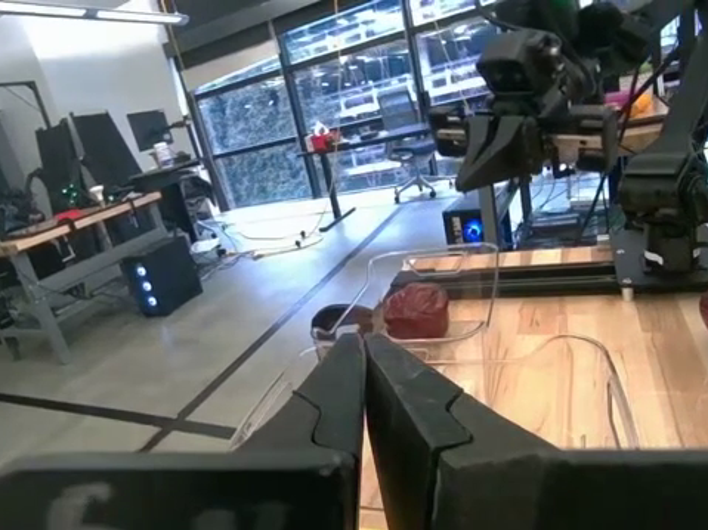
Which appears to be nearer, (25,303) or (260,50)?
(25,303)

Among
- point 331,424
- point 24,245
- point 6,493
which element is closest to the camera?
point 6,493

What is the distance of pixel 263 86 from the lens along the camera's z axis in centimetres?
513.0

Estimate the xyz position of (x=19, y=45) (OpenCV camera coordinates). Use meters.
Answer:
(-3.078, -2.032, 4.190)

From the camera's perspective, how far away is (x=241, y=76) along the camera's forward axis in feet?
16.980

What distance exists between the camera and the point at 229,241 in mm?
4950

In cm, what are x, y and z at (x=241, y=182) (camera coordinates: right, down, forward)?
(-133.3, -97.6, 559.2)

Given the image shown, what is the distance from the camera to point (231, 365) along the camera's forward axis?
8.220ft

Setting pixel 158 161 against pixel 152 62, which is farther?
pixel 152 62

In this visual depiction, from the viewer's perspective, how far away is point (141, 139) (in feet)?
13.794

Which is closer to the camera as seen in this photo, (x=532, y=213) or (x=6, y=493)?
(x=6, y=493)

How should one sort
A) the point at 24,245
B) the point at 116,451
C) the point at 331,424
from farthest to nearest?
the point at 24,245
the point at 116,451
the point at 331,424

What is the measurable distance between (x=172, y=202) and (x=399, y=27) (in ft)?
8.829

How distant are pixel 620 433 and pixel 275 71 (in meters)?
5.220

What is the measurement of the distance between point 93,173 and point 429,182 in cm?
300.7

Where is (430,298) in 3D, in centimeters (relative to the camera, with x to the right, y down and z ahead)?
(9.6, 4.3, 61.6)

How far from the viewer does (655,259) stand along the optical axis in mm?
631

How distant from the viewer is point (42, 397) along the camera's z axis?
8.576 ft

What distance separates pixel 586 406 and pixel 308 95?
16.358 feet

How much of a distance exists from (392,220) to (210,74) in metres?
2.727

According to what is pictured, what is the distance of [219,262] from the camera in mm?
4532

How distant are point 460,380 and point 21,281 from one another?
10.394 ft

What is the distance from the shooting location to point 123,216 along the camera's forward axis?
3.605m
